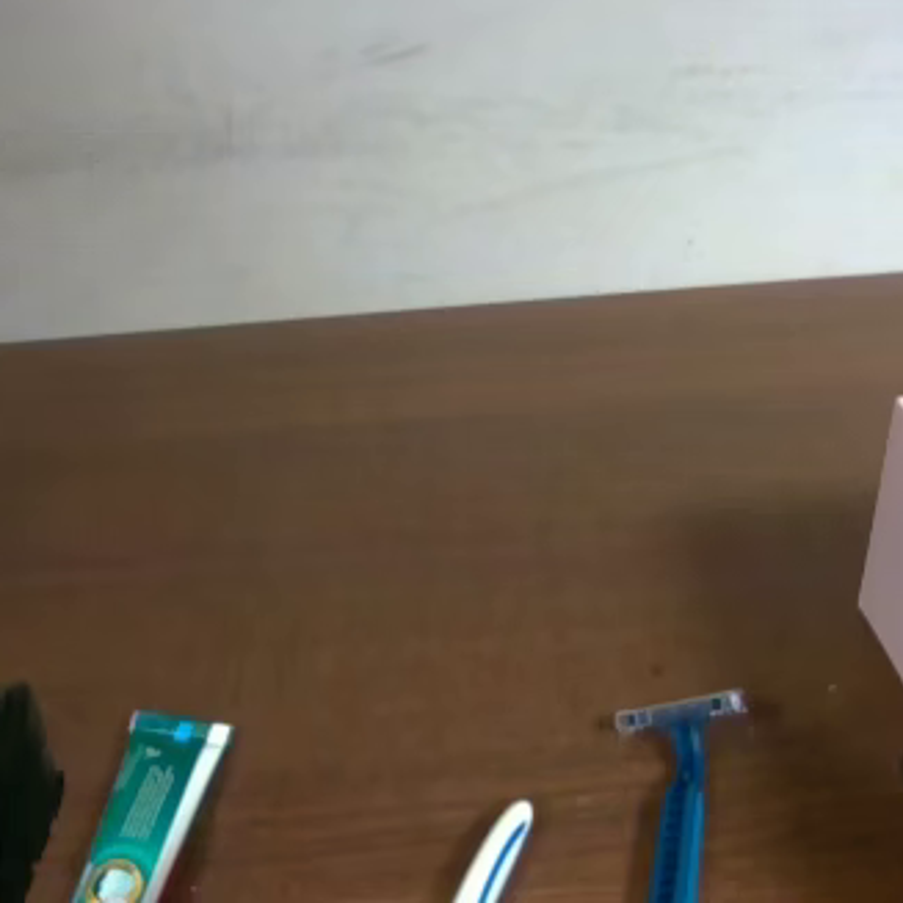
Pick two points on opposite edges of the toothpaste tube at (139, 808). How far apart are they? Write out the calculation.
Real size ≈ 2.7 cm
Edge pixels: (109, 799), (188, 825)
Size in the image = √((188 - 109)² + (825 - 799)²) = 83 px
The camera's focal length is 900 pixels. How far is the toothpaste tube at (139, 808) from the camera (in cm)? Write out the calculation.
Distance = focal length × real size / size in the image = 900 × 2.7 / 83 = 29.3 cm
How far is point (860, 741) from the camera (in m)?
0.29
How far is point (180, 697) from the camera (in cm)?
33.0
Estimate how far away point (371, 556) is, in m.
0.39
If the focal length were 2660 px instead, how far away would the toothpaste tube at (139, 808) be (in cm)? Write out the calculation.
Distance = focal length × real size / size in the image = 2660 × 2.7 / 83 = 86.5 cm
